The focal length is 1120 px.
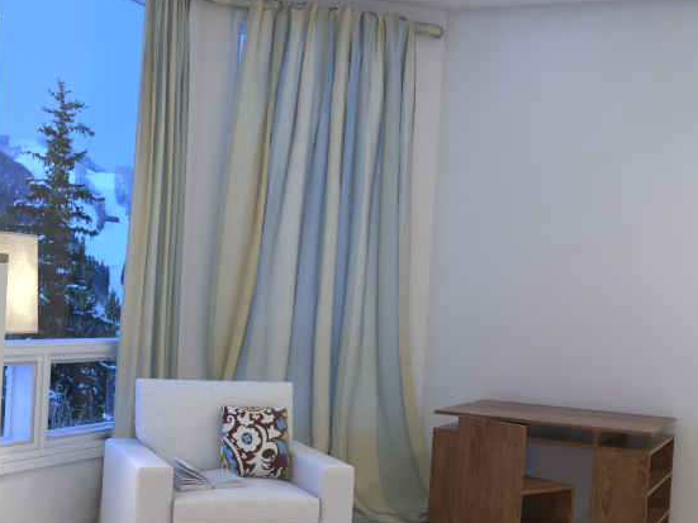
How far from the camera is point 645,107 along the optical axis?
5.24 meters

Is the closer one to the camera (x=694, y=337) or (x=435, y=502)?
(x=435, y=502)

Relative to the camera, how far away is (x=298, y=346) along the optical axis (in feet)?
17.4

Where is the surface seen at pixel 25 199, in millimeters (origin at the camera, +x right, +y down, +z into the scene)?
(-1225, -235, 4242)

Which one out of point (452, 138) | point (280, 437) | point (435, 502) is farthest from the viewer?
point (452, 138)

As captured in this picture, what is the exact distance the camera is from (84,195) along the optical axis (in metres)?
4.57

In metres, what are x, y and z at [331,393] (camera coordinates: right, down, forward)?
(-0.08, 0.63, 5.33)

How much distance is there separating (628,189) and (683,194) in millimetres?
243

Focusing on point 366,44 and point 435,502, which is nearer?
point 435,502

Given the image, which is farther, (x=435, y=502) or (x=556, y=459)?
(x=556, y=459)

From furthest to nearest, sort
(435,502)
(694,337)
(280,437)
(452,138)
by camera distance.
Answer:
(452,138) → (694,337) → (435,502) → (280,437)

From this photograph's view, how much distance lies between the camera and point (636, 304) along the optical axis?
521cm

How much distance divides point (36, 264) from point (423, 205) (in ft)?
7.94

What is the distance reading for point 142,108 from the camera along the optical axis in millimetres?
4689

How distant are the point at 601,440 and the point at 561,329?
86 cm

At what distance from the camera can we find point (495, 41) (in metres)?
5.54

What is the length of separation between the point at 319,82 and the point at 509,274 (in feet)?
4.23

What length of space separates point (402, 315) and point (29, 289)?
229 cm

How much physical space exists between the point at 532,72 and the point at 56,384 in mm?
2692

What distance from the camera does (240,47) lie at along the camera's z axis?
530cm

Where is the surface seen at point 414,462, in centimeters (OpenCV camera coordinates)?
(32, 99, 545)

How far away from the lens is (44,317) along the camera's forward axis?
437 cm

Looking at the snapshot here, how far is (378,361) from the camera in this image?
5.40 metres
